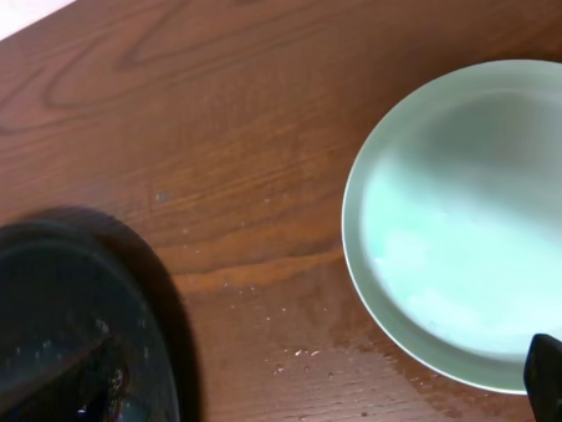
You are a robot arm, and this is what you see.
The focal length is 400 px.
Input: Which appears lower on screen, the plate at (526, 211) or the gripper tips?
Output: In the image, the gripper tips appear lower than the plate at (526, 211).
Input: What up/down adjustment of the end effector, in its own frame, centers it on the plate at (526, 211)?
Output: The gripper should go 2.3cm down.
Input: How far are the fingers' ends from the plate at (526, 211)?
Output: I'd put it at 19.6cm.
